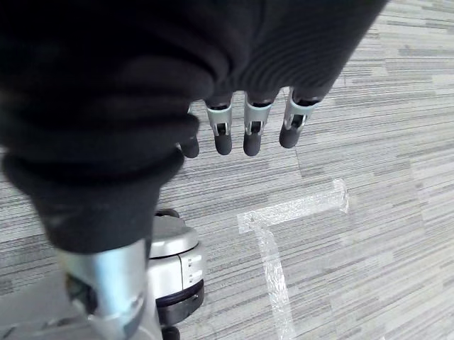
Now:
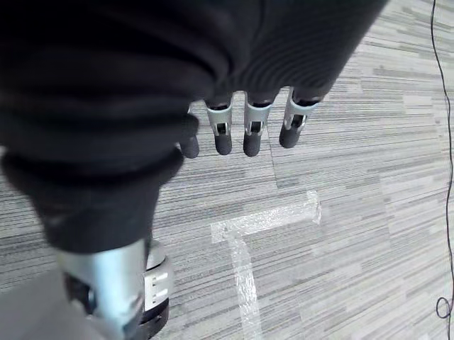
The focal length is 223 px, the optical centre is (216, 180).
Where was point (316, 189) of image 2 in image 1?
[343, 177]
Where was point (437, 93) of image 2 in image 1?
out of view
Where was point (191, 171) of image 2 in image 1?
[216, 164]
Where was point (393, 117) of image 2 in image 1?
[422, 99]
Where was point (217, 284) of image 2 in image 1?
[246, 273]
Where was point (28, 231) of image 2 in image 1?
hidden
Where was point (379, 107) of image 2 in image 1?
[406, 89]
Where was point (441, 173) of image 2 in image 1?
out of view
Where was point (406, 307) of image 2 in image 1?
[443, 296]
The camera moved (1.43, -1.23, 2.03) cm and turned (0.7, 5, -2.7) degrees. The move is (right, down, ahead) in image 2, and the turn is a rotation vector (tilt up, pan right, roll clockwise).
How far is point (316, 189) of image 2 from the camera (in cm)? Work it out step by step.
Match in image 1: (343, 177)
Lens distortion: small
Without the rotation = (343, 177) rotated by (-0.7, -5, 2.7) degrees = (318, 185)
Shift in y = 185 - 189 = -4 px, too small to triangulate
Depth ~ 75.5 cm
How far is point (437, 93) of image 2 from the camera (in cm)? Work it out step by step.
Match in image 1: out of view, so can't triangulate
Depth ~ 105.4 cm
